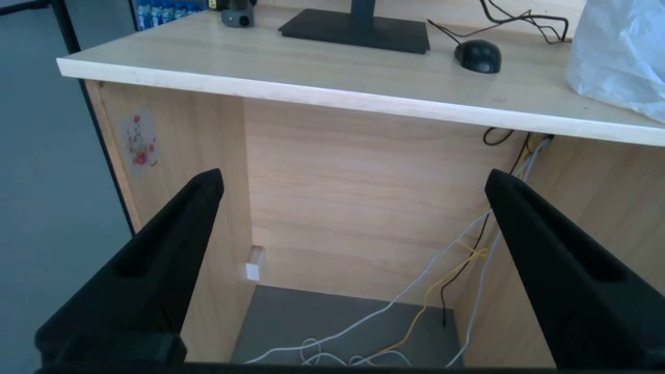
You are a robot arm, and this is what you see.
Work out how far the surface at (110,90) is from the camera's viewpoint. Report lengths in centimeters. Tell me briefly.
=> Somewhere near 40.2 centimetres.
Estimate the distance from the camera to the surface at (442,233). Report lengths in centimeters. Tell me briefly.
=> Maybe 103.1 centimetres.
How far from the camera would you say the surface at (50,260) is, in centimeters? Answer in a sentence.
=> The surface at (50,260) sits about 130.5 centimetres away.
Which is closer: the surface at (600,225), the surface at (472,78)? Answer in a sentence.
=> The surface at (472,78) is the nearer one.
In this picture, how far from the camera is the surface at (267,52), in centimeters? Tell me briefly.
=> 42.0 centimetres.
